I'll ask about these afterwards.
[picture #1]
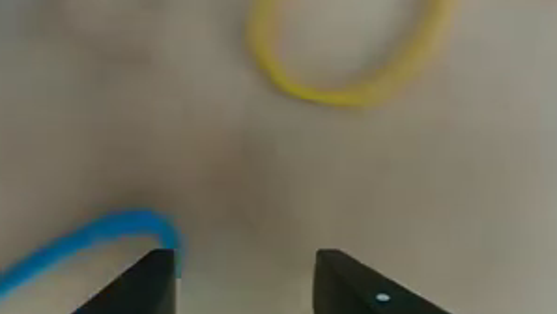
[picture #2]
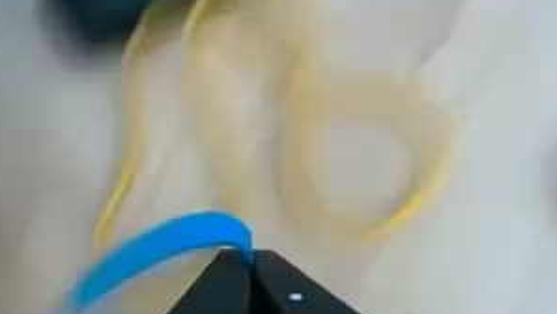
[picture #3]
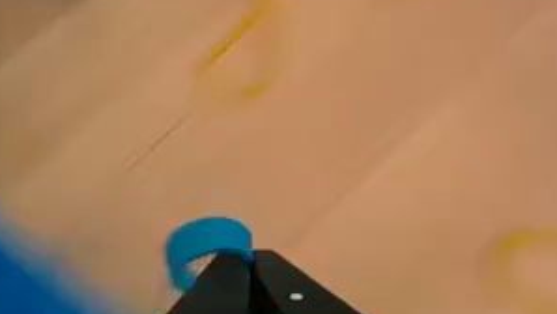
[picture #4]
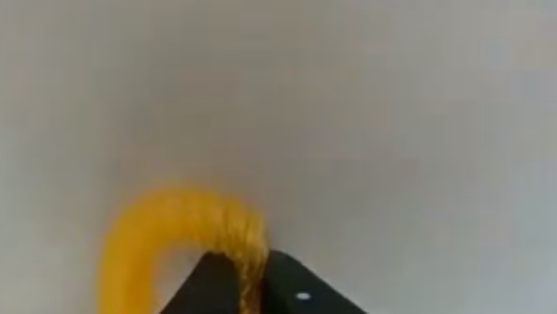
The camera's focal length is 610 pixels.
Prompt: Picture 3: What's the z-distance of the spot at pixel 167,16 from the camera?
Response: The spot at pixel 167,16 sits 10.3 in from the camera.

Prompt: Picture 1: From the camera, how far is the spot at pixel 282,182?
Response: Relative to the camera, the spot at pixel 282,182 sits at a depth of 4.5 in.

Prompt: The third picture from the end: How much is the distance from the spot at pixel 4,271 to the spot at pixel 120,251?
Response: The distance from the spot at pixel 4,271 to the spot at pixel 120,251 is 1.1 in.

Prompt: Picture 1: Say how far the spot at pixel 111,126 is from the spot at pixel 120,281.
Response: From the spot at pixel 111,126 to the spot at pixel 120,281 it is 1.3 in.

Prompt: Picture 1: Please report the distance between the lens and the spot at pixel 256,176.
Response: The range from the camera to the spot at pixel 256,176 is 4.4 in.

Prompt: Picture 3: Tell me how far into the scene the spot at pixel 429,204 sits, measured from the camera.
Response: The image puts the spot at pixel 429,204 at a depth of 9.5 in.

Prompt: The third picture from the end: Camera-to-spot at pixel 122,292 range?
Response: The distance from the camera to the spot at pixel 122,292 is 5.6 in.

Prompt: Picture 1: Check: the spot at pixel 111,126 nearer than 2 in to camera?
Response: no

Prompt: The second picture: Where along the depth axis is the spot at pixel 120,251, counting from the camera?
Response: From where the picture was taken, the spot at pixel 120,251 is about 5.6 in away.

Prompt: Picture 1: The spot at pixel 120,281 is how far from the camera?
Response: The spot at pixel 120,281 is at a depth of 3.4 in.

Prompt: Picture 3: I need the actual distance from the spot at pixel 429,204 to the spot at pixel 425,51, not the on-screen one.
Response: The Euclidean distance from the spot at pixel 429,204 to the spot at pixel 425,51 measures 2.7 in.

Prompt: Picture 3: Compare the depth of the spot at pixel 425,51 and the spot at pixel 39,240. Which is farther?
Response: Of the pair the spot at pixel 425,51 and the spot at pixel 39,240, the one farther out is the spot at pixel 425,51.

